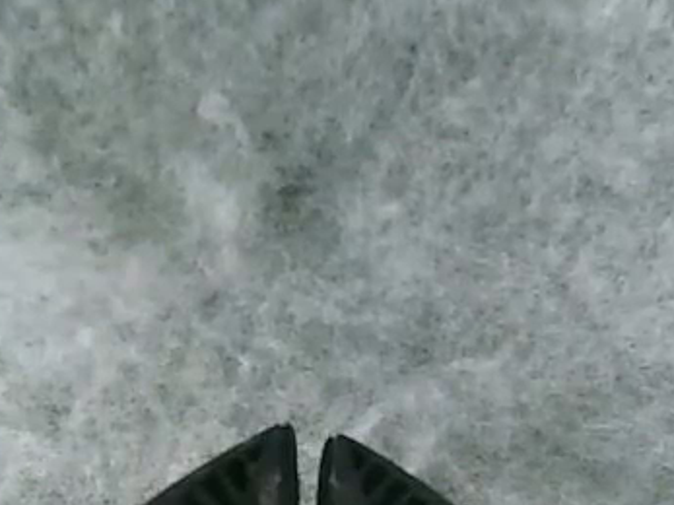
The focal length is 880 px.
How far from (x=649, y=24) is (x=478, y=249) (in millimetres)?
42

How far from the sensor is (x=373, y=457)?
4.86 inches

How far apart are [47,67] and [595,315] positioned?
99mm

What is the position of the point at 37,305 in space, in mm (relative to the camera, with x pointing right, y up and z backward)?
(-53, -10, -157)

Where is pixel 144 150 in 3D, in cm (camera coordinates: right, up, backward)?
(-3.1, 1.7, -14.6)

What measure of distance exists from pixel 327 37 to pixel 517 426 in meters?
0.076

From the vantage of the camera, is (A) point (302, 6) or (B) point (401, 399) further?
(B) point (401, 399)

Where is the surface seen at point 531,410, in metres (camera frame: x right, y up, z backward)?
(0.035, -0.029, -0.157)

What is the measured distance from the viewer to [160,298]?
6.09 inches

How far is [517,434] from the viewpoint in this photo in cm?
15.9

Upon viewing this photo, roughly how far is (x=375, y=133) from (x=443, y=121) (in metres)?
0.011

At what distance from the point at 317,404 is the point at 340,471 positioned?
39 millimetres

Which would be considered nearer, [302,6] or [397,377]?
[302,6]

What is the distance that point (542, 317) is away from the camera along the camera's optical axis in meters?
0.151

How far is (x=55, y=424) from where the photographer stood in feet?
0.546

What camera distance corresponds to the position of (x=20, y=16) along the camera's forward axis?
0.459ft

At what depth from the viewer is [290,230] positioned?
14.8cm

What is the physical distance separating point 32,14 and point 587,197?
0.092 m

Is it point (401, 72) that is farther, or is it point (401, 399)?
point (401, 399)

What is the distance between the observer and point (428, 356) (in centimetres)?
15.5

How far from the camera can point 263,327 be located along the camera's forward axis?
15.5cm
